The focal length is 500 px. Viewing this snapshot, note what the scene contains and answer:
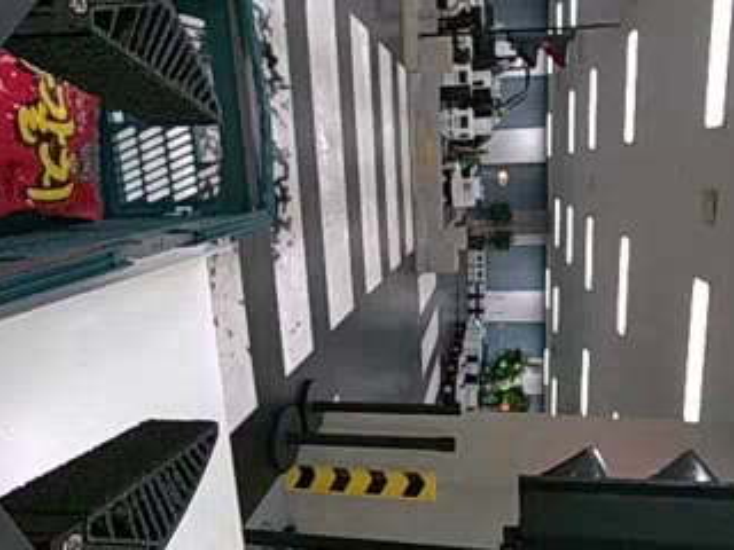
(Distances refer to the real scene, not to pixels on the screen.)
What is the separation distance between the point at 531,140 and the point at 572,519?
38.777 feet

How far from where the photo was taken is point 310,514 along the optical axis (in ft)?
8.57

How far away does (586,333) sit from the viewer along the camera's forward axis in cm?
819.9

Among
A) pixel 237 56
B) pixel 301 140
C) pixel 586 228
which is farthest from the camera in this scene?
pixel 586 228

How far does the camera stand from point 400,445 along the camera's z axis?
2.38 meters

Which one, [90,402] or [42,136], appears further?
[90,402]

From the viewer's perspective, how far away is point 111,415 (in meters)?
0.48

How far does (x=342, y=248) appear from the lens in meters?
3.55

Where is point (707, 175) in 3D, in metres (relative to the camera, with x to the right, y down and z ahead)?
(2.571, -0.757, 3.527)

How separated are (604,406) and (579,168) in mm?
4439

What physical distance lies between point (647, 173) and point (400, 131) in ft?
8.81

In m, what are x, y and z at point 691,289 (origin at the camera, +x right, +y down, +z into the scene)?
(2.667, 0.122, 3.859)

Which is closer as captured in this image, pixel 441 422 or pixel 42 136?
pixel 42 136

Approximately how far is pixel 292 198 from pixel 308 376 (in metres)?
1.03

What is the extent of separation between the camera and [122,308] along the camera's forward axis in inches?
19.57

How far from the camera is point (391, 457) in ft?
8.67

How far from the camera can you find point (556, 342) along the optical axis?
444.27 inches

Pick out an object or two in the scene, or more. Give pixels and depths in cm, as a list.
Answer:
- red bag [44,138]: 34.7 cm
